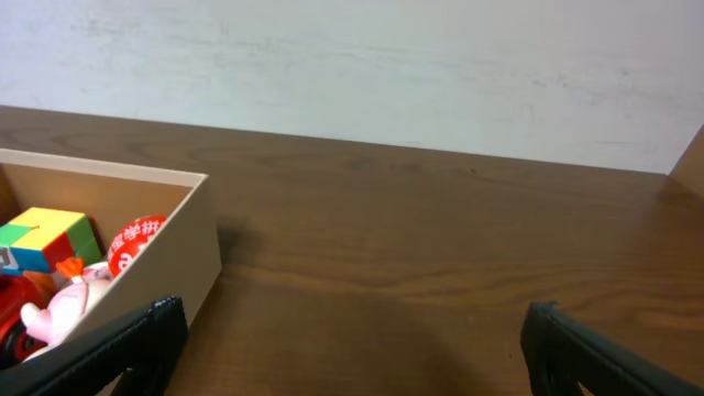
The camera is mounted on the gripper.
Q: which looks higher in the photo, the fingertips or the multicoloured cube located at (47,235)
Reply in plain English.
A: In the photo, the multicoloured cube located at (47,235) appears higher than the fingertips.
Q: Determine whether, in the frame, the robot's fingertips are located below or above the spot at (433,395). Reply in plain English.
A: The robot's fingertips appear above the spot at (433,395) in the frame.
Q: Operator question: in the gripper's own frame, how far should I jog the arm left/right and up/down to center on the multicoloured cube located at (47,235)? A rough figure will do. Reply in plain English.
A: Move the gripper 24 cm left and 7 cm down.
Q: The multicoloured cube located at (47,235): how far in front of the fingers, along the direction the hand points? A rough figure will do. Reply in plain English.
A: About 17 cm, forward only.
